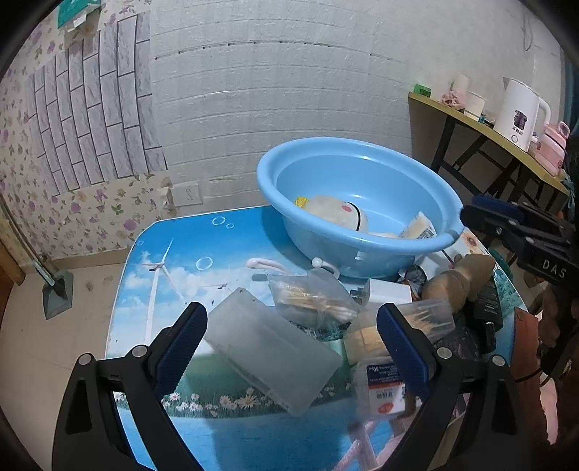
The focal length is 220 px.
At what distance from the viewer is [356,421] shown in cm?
13.4

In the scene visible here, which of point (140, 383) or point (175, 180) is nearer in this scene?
point (140, 383)

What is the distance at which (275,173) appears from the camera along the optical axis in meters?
0.262

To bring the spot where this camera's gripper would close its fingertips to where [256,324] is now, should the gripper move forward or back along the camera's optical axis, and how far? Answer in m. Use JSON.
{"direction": "forward", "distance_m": 0.042}

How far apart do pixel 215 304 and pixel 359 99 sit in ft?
2.500

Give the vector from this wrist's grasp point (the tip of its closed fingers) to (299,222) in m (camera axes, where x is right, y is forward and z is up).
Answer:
(0.007, 0.041, 0.050)

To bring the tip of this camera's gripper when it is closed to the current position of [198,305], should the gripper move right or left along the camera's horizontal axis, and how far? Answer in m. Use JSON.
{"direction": "left", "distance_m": 0.044}

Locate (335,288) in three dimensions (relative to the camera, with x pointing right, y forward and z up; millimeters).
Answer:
(38, 183, -39)

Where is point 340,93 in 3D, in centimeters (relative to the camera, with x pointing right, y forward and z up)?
(16.5, 60.4, 49.5)

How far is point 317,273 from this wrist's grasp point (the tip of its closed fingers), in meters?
0.059

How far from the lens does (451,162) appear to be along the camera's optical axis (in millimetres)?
699

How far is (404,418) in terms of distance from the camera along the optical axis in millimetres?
115

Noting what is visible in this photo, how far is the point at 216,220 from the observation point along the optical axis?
1.034 feet

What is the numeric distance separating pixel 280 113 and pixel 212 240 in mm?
540

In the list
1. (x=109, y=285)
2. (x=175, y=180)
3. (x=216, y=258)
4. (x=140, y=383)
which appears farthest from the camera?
(x=109, y=285)

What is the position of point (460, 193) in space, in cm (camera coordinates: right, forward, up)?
(105.1, 106.2, 30.4)

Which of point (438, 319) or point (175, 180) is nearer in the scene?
point (438, 319)

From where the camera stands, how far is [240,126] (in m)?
0.632

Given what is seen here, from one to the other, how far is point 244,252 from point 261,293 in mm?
65

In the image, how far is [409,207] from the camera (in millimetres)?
305

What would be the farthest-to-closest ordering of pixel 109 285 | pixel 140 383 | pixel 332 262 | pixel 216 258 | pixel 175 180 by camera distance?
pixel 109 285 → pixel 175 180 → pixel 216 258 → pixel 332 262 → pixel 140 383

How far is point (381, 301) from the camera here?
0.602 ft

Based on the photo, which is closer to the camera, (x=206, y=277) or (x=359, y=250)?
(x=359, y=250)

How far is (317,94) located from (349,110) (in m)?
0.130

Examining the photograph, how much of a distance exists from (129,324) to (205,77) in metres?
0.655

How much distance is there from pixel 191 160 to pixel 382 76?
72.9 centimetres

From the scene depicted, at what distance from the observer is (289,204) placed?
18.0cm
